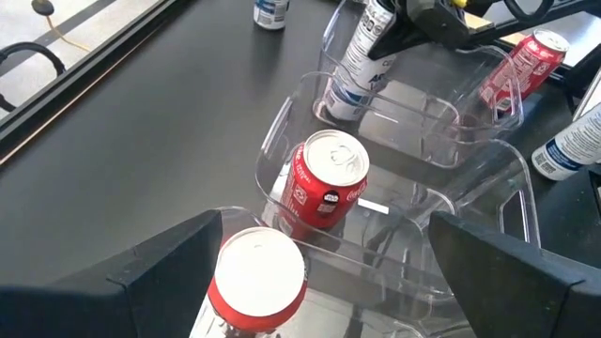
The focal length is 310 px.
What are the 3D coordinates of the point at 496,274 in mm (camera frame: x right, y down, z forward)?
(49, 26, 77)

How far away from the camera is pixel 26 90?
1309 mm

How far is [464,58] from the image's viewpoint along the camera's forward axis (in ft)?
1.917

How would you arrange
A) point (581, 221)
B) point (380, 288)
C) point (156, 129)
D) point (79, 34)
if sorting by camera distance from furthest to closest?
point (79, 34) > point (581, 221) > point (156, 129) > point (380, 288)

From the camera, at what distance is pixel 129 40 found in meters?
0.434

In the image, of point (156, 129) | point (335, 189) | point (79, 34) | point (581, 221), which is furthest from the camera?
point (79, 34)

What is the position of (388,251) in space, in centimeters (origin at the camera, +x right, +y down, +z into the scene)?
(9.8, 9.1, 34.8)

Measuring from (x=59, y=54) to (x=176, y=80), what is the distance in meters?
1.523

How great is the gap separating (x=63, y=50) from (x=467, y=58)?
5.926 feet

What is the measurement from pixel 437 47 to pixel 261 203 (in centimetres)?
48.7

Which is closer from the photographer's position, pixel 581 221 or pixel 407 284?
pixel 407 284

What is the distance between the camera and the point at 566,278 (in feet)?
0.201

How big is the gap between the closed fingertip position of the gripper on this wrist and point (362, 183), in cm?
13.9

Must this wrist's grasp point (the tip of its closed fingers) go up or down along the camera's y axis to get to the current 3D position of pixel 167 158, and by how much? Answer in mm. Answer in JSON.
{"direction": "up", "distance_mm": 36}

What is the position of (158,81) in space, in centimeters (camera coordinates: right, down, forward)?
(-20.1, -12.6, 42.0)

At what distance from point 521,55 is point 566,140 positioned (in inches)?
5.69

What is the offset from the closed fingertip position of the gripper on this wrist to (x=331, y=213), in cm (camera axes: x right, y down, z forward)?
(1.3, 1.6, 14.5)

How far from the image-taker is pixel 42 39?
1.515 metres

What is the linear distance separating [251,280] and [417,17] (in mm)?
242

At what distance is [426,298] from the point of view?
0.326 metres

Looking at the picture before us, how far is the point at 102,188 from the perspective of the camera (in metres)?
0.325

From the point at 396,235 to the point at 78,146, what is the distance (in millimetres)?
383

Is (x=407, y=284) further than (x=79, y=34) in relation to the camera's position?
No

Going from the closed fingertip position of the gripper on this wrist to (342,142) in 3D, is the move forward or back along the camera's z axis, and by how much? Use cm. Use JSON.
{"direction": "forward", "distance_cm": 14.5}

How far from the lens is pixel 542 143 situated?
0.507 m

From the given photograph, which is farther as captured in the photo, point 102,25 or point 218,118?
point 102,25

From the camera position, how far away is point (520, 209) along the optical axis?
0.296 metres
